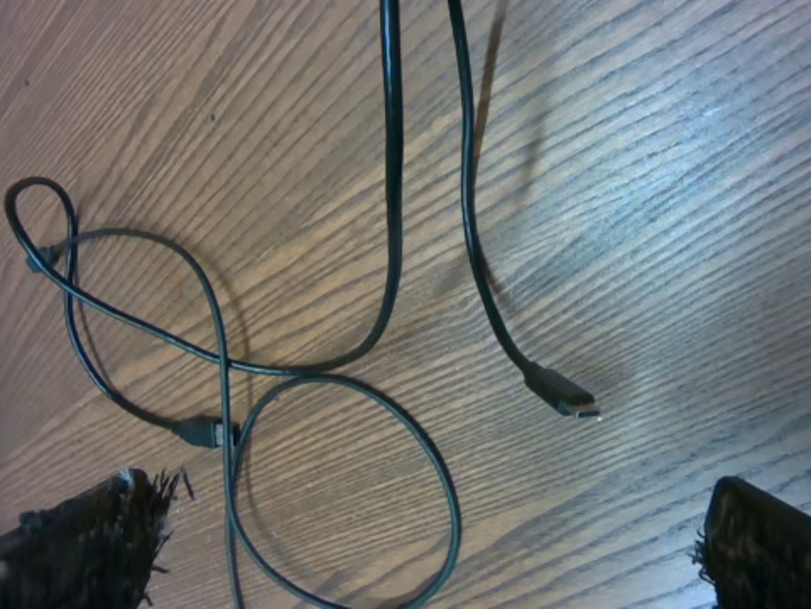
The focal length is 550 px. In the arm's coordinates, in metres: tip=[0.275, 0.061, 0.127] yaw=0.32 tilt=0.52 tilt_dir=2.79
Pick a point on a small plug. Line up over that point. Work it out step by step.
Small plug: at (566, 396)
Going straight down, the gripper lands at: (586, 356)
Gap right in the image ≈ -0.007 m
Gap up in the image ≈ -0.017 m
Image right, in the arm's axes = (cos(yaw), sin(yaw)) = (cos(0.32), sin(0.32)) = (0.949, 0.315)
Image up, in the arm's axes = (-sin(yaw), cos(yaw)) = (-0.315, 0.949)
Move = gap right × image right + gap up × image up = -0.007 × (0.949, 0.315) + (-0.017) × (-0.315, 0.949) = (-0.001, -0.018) m
New position = tip + move = (0.275, 0.061) + (-0.001, -0.018) = (0.274, 0.043) m
Length of the move = √((-0.001)² + (-0.018)²) = 0.018 m
Lined up already (within 0.02 m)? 0.018 < 0.02, so yes
